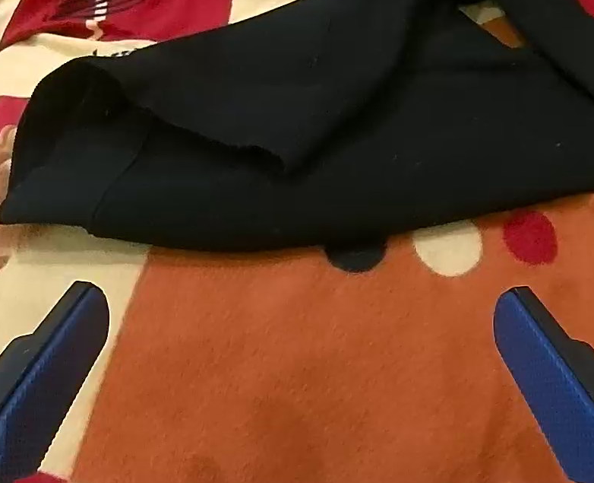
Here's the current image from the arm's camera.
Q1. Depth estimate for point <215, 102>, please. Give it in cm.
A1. 22.2

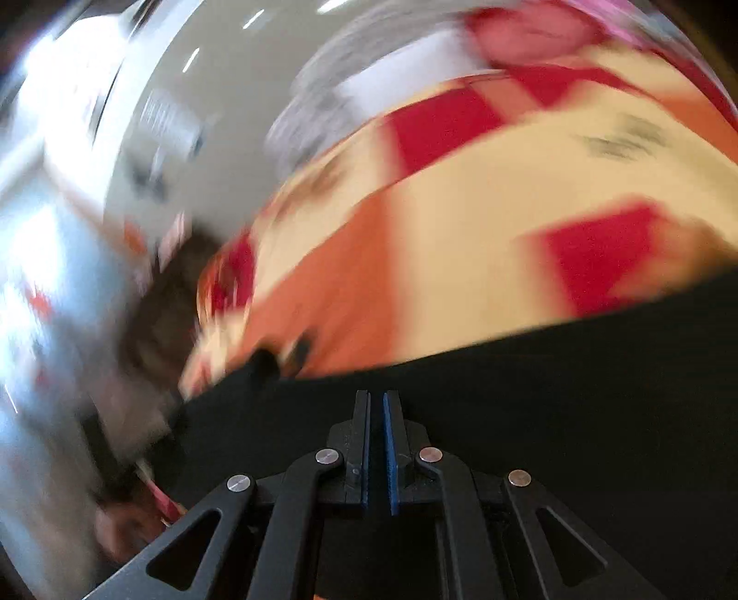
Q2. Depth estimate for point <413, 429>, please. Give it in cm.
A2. 9.2

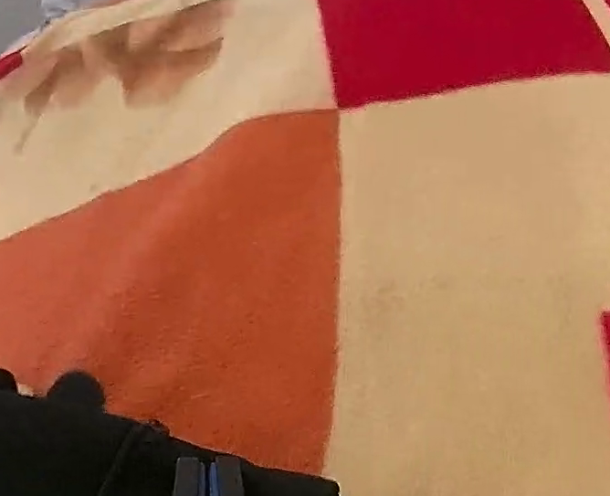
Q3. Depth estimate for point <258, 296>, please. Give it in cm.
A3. 18.6

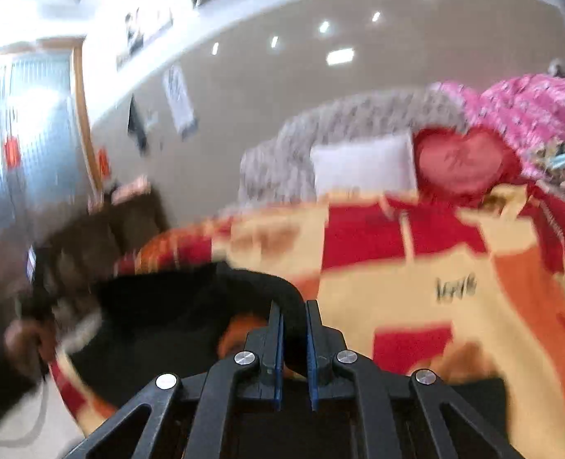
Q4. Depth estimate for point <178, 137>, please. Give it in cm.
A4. 166.2

